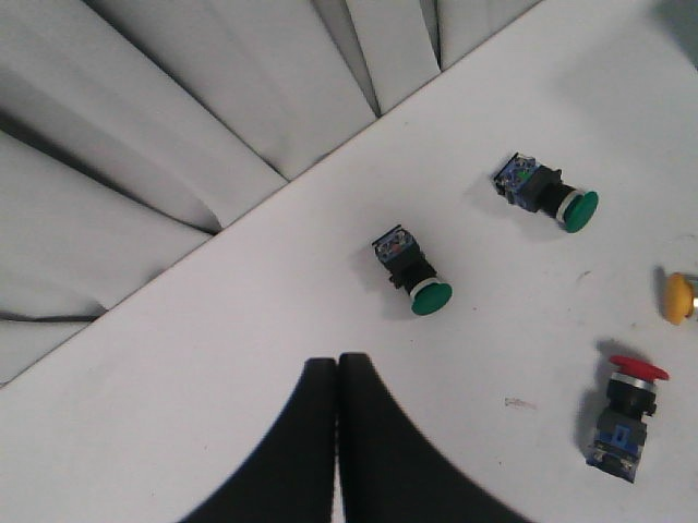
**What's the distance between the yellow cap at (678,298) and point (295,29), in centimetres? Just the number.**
34.0

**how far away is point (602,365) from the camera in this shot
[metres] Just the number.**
0.412

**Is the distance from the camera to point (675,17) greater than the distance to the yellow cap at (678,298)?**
yep

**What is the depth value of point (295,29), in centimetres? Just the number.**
40.4

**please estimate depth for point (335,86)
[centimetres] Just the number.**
48.2

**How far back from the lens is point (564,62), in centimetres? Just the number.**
52.3

